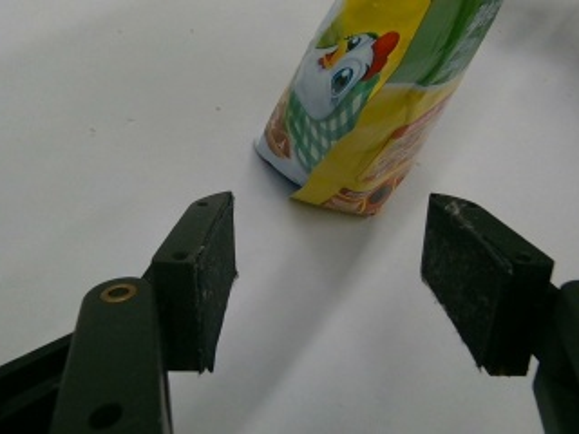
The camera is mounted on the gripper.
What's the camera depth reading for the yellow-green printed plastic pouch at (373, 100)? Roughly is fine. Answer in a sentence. The yellow-green printed plastic pouch at (373, 100) sits about 95 millimetres away.
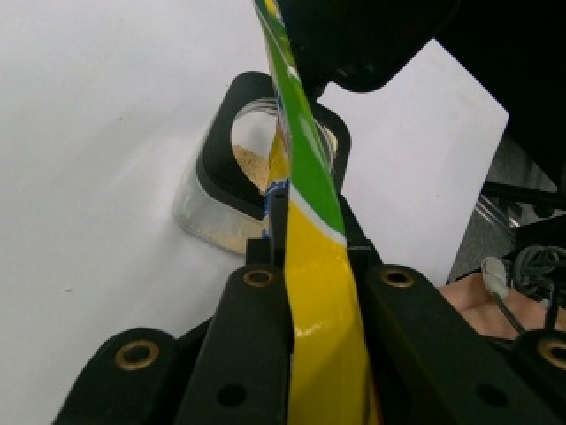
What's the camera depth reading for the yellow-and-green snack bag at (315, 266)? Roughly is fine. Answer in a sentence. The yellow-and-green snack bag at (315, 266) sits about 76 millimetres away.
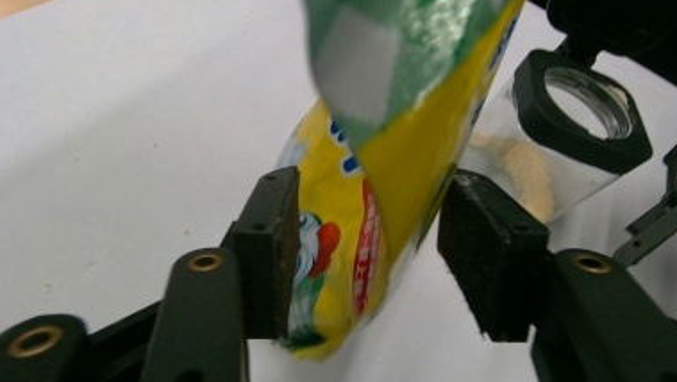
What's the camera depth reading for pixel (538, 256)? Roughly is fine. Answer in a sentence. Pixel (538, 256) sits about 74 millimetres away.
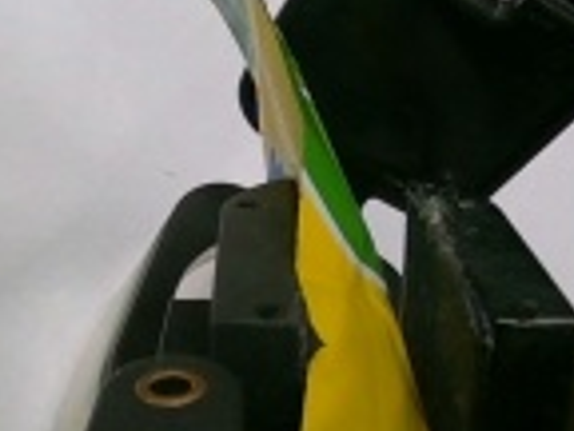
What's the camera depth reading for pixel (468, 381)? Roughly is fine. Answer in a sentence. Pixel (468, 381) sits about 81 millimetres away.
